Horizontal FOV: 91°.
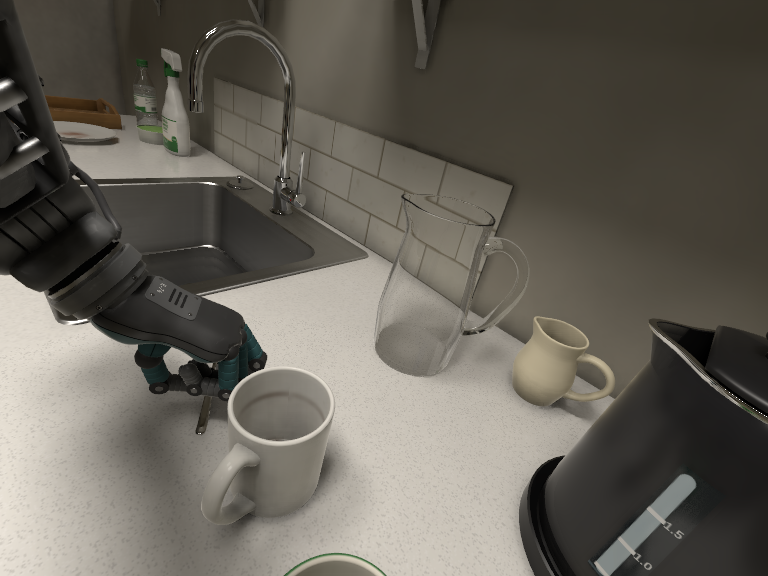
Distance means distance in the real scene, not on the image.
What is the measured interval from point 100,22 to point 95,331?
180.7cm

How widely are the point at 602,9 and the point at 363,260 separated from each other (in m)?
0.515

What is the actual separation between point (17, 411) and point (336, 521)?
11.98 inches

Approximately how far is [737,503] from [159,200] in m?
1.072

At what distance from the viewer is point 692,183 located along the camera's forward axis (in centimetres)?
42.9

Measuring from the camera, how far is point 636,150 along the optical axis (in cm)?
45.8

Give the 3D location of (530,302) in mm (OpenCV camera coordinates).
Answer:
(231, 23, 595)

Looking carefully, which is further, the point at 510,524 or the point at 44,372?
the point at 44,372

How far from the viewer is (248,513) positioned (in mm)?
307

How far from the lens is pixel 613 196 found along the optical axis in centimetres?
48.5

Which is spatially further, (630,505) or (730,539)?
(630,505)

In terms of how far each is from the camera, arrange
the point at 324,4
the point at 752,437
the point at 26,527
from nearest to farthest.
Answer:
the point at 752,437 → the point at 26,527 → the point at 324,4

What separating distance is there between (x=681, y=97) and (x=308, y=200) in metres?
0.722

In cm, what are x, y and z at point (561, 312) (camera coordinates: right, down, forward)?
(26.5, 3.7, 56.4)

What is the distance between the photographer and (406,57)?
65.2 centimetres

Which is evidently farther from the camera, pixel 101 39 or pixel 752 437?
pixel 101 39

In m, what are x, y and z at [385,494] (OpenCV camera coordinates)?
(0.001, 0.188, 0.344)

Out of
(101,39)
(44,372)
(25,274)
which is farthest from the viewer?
(101,39)

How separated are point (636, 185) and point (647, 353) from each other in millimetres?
218

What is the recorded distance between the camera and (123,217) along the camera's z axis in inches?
34.39

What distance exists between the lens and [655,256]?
1.537 ft

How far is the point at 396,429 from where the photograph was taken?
0.411 meters

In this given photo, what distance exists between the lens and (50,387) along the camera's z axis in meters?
0.369
